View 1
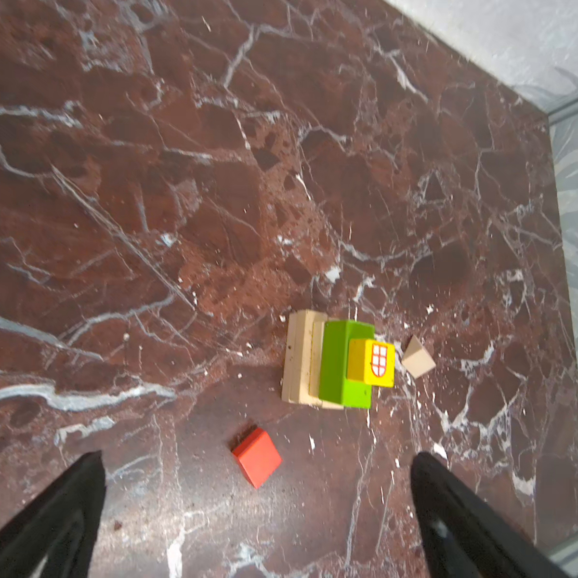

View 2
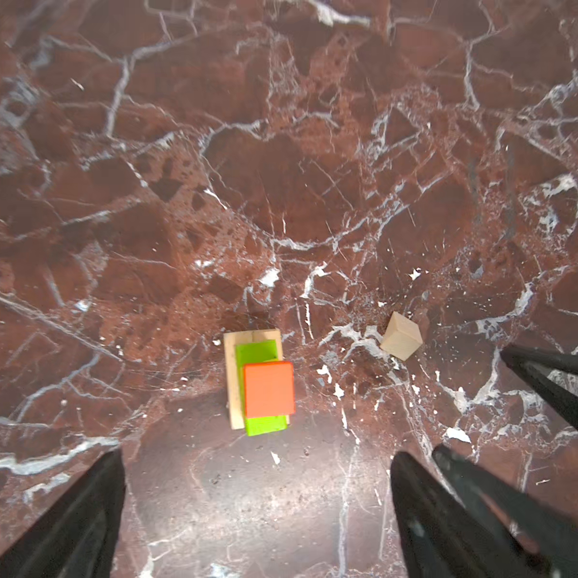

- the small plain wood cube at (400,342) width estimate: 3.6 cm.
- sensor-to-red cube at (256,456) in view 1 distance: 26.5 cm.
